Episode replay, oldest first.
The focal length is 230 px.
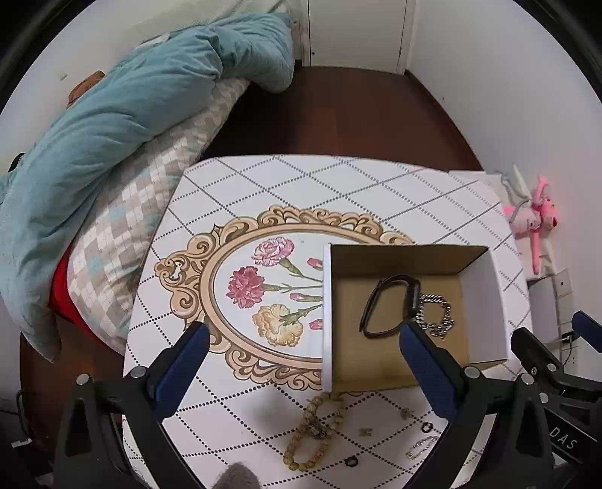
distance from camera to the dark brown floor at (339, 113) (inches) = 44.6
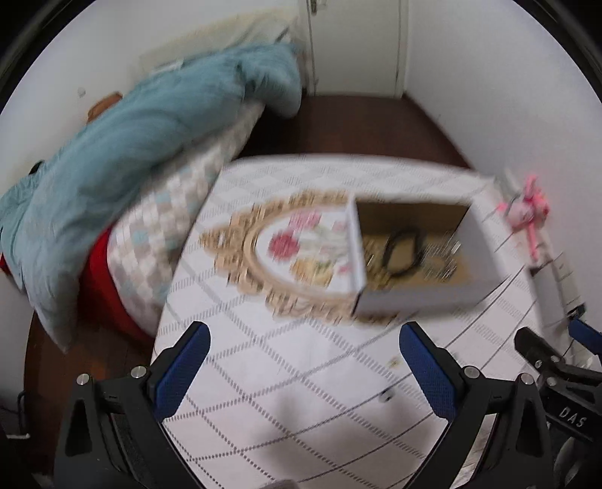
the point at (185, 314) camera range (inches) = 10.6
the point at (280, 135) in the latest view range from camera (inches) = 53.1
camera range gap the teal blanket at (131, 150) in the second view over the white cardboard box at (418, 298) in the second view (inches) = 3.1
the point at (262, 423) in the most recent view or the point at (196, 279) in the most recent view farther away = point at (196, 279) in the most recent view
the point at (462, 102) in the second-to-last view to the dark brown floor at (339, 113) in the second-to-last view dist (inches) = 29.7
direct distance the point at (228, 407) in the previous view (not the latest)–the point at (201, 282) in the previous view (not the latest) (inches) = 5.8
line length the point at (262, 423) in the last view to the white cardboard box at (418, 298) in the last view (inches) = 8.2
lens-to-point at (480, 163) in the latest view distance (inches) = 34.6
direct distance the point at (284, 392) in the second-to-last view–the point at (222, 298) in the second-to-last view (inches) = 4.8
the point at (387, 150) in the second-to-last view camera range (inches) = 38.6
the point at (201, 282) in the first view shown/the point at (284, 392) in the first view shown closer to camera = point at (284, 392) in the first view shown
